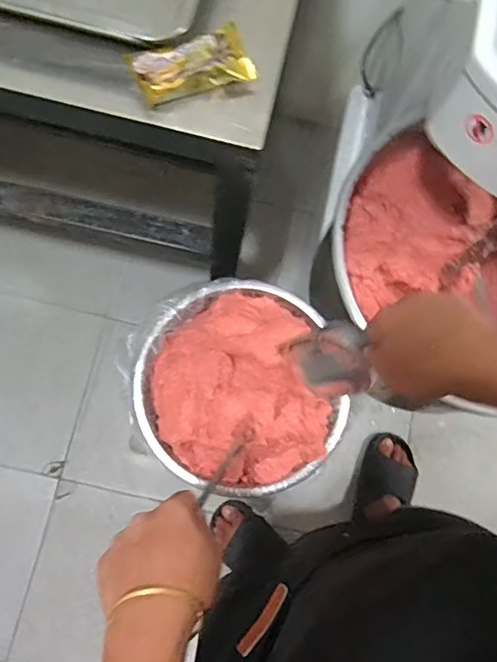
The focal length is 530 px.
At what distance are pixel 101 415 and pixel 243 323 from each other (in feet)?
2.209

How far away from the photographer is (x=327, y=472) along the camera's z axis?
125.4 cm

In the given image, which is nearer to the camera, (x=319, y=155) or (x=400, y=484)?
(x=400, y=484)

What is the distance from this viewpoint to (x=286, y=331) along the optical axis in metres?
0.701

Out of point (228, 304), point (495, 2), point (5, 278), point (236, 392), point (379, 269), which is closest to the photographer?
point (495, 2)

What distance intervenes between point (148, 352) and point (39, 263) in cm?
75.6

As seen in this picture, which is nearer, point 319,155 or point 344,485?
point 344,485

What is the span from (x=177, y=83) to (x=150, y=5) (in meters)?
0.541

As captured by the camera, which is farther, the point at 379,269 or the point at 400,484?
the point at 400,484

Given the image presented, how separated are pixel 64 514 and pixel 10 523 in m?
0.244

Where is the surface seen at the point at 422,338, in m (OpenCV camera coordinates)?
(0.147, 0.007, 0.451)

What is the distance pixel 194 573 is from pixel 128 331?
92.8cm

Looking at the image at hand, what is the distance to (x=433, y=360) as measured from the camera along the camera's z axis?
0.446 metres

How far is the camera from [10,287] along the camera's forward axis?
51.95 inches

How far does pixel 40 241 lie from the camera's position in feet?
4.422

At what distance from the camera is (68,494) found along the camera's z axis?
1.211 metres

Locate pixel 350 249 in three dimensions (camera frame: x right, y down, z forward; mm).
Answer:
(162, -130, 845)

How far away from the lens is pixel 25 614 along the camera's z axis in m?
1.141

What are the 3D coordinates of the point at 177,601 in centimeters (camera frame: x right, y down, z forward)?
(-5.1, 19.3, 37.9)

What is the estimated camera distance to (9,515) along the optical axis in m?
1.349

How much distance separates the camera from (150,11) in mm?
966

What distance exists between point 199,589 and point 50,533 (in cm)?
93.8

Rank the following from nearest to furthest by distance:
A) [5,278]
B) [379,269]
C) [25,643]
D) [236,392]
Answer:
1. [236,392]
2. [379,269]
3. [25,643]
4. [5,278]
